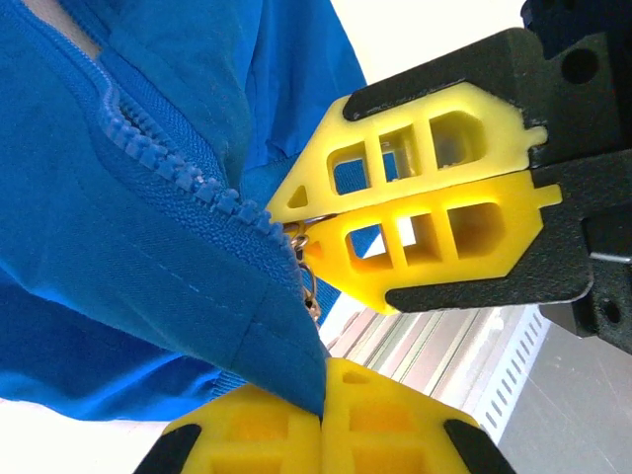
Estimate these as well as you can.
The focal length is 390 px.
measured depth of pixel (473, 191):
8 cm
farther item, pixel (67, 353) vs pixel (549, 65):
pixel (67, 353)
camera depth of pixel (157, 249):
7 cm
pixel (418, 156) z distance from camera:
8 cm
